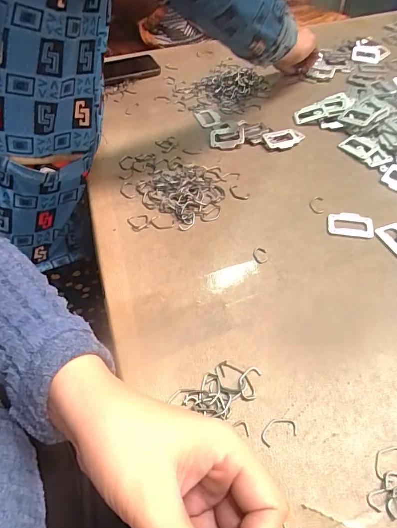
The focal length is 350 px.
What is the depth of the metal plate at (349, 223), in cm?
43.7
